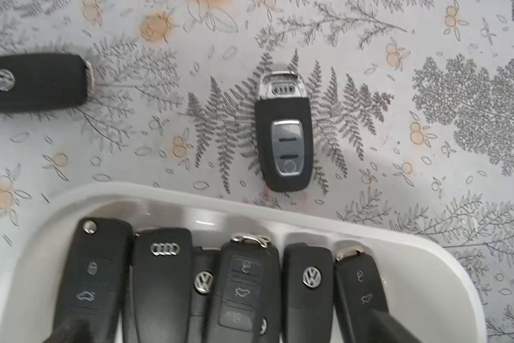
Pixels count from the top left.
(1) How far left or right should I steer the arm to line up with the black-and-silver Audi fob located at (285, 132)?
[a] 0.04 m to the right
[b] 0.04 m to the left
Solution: [a]
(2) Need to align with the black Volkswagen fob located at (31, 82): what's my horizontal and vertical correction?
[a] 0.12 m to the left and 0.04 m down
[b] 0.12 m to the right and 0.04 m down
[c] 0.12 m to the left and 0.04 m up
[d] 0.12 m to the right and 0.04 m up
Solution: [c]
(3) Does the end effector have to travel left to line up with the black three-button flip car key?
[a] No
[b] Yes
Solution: [a]
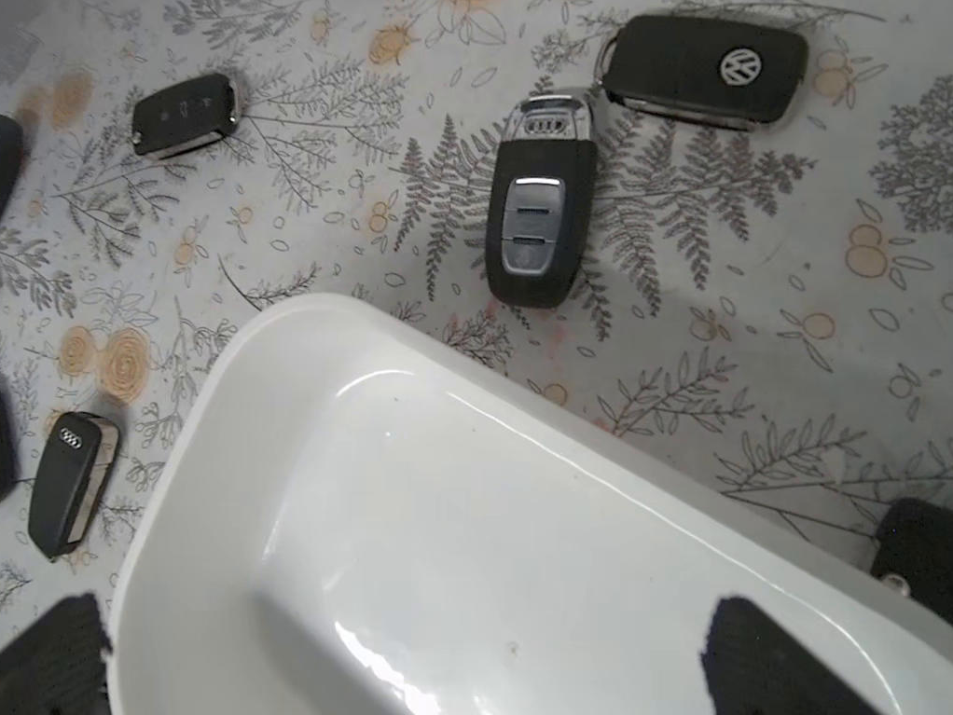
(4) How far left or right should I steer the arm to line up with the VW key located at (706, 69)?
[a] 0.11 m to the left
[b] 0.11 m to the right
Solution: [b]
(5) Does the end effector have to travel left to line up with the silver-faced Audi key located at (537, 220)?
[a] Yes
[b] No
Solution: [b]
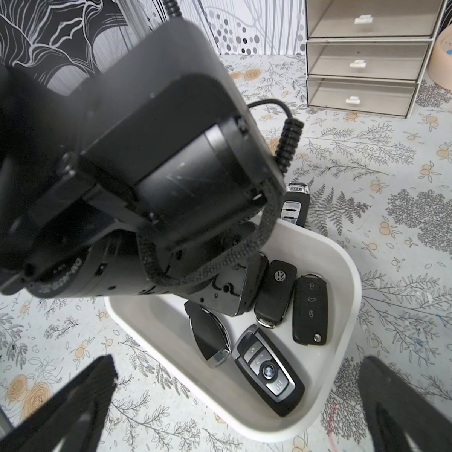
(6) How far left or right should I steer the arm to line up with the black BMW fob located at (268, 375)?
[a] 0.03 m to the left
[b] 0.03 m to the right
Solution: [b]
